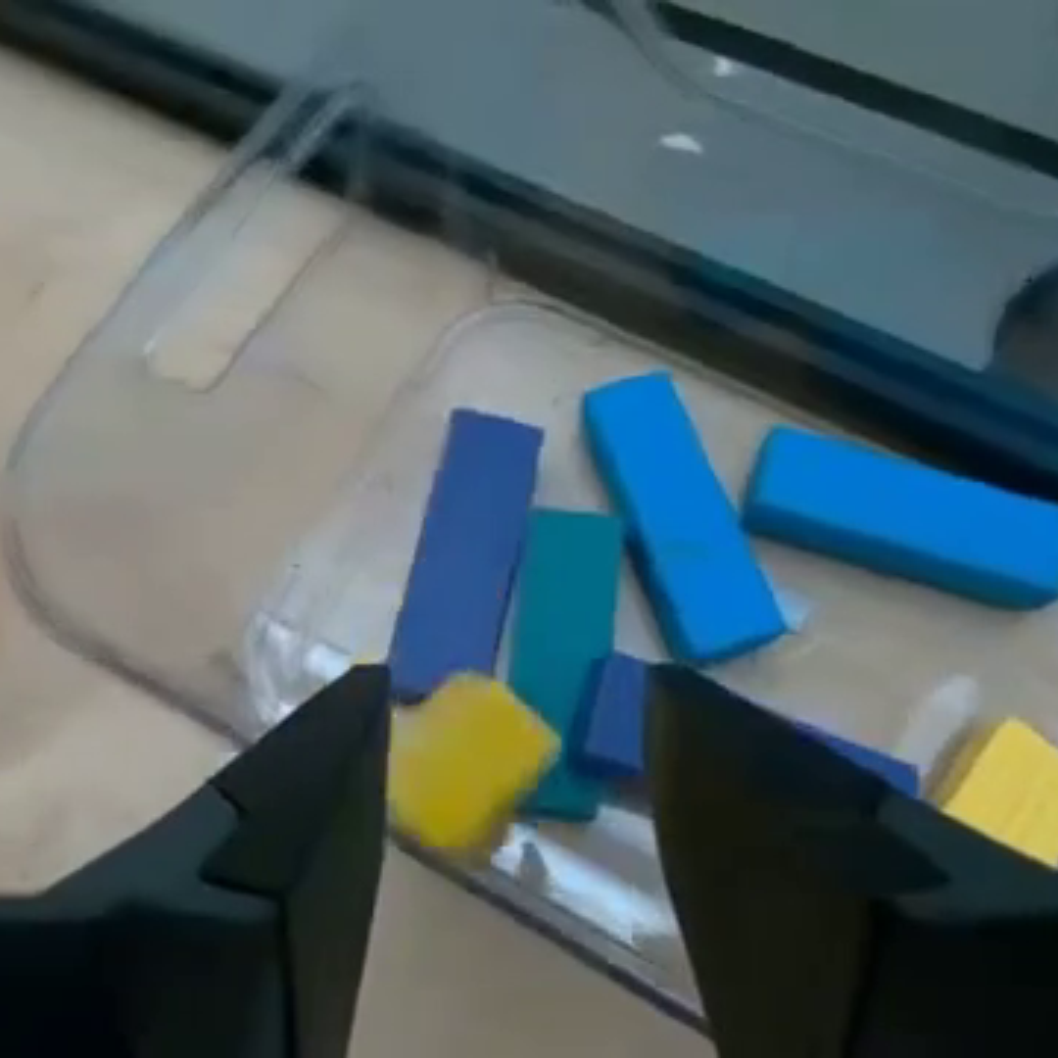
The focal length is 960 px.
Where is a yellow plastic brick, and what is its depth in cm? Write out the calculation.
Location: (465, 762)
Edges: (403, 837), (509, 688)
Apparent span = √((509 − 403)² + (837 − 688)²) = 183 px
Physical span ≈ 2.8 cm
Depth = focal length × physical span ÷ apparent span = 960 × 2.8 ÷ 183 = 14.7 cm
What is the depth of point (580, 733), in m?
0.214
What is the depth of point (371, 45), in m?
0.313
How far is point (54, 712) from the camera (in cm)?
24.2
